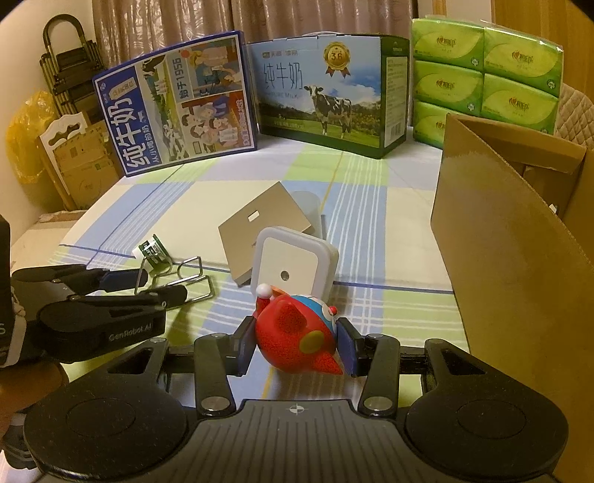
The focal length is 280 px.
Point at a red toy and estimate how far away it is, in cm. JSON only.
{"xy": [296, 331], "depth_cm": 11.6}
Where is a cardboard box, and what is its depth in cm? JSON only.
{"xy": [333, 91], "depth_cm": 37.5}
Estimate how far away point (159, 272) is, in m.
0.27
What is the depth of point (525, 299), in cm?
10.5
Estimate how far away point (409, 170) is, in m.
0.38
